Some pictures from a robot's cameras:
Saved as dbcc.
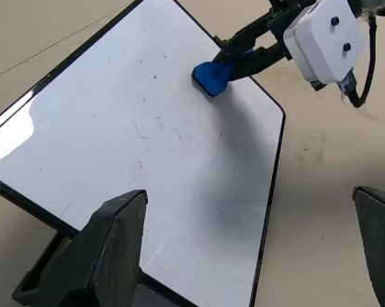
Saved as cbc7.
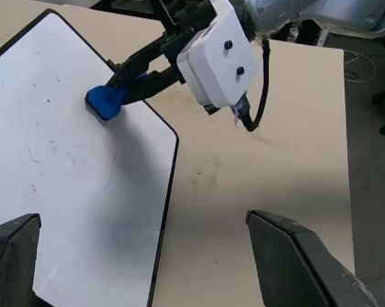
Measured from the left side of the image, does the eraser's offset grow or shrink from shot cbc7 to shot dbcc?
grow
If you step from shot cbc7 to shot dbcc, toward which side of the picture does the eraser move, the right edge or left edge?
right edge
